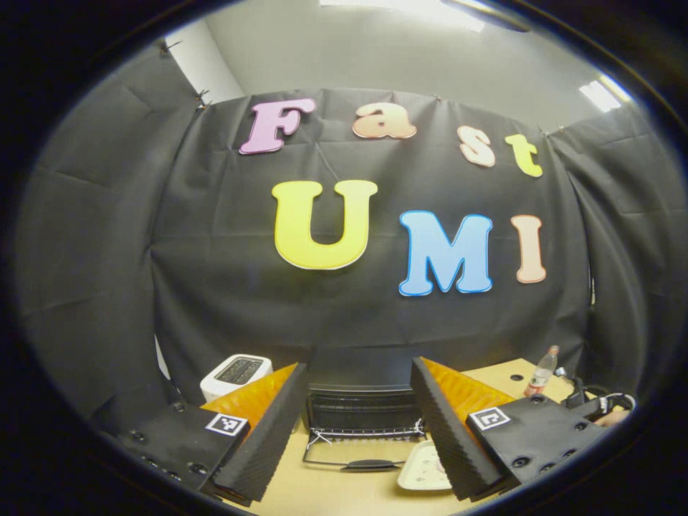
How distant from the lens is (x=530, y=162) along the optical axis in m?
0.758

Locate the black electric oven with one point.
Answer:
[361, 410]

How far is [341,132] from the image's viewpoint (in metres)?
0.761

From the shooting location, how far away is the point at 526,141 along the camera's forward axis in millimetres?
767

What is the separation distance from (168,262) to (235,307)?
352 mm

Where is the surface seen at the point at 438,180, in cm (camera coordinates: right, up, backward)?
(34.2, 32.3, -74.6)

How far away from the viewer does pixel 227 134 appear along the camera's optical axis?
2.489ft

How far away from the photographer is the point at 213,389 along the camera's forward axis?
1.197ft

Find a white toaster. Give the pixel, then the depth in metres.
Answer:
[235,375], 0.447 metres

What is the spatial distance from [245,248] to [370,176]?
50.9 cm

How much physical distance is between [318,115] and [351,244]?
630 millimetres

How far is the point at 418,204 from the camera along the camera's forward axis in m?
0.741

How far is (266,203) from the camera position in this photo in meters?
0.737

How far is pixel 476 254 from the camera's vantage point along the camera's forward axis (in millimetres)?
724

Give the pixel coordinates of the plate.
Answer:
[423, 469]

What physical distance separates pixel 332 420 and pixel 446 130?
3.999 ft

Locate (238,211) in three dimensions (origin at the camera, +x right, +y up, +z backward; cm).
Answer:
(-37.2, 18.5, -73.1)
